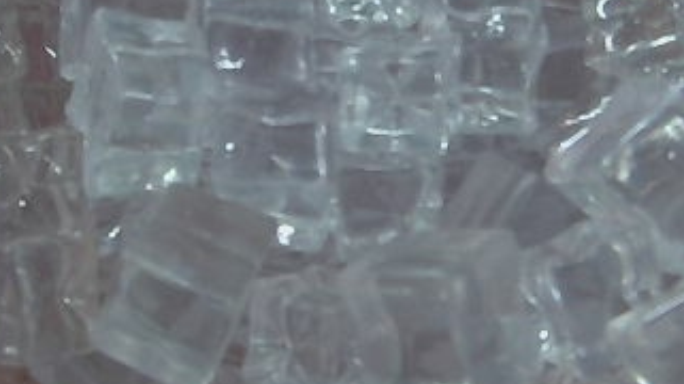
<question>need width of the ice at 190,248
Report lengths in mm. No need to be exact. Just the number.</question>
<answer>20</answer>
<question>What's the end-to-end length of the ice at 190,248, in mm? No need to be exact. Just the number.</question>
<answer>30</answer>
